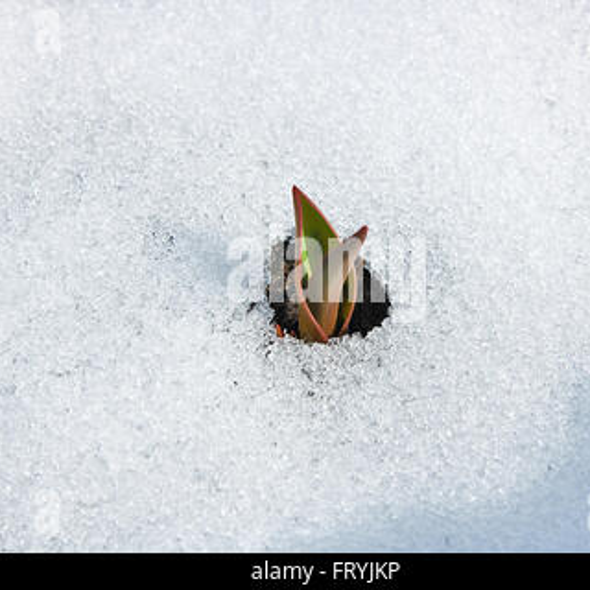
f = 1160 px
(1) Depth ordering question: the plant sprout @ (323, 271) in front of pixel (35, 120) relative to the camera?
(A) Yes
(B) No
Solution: (A)
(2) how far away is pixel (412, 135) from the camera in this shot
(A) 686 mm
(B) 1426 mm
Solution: (A)
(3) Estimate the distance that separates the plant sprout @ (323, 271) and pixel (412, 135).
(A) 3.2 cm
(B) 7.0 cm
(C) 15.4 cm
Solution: (C)
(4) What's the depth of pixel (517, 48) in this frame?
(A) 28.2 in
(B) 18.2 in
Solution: (A)
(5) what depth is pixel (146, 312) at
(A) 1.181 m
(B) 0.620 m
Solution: (B)
